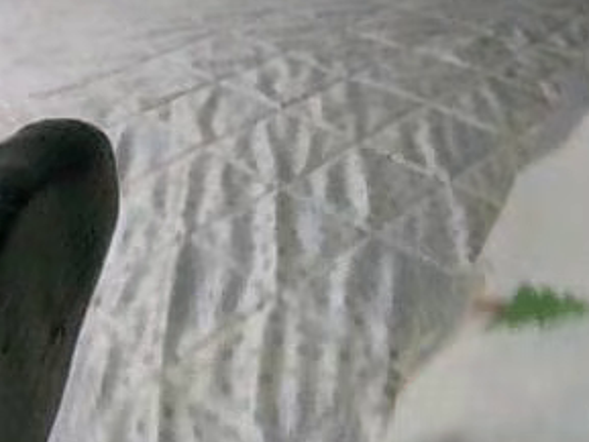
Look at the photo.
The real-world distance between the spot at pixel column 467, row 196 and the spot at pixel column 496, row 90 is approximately 6.9 inches.
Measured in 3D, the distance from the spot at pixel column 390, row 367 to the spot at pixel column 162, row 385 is 5.5 inches.
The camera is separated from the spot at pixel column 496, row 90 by 30.7 inches.
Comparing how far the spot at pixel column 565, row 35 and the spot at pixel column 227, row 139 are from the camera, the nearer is the spot at pixel column 227, row 139.
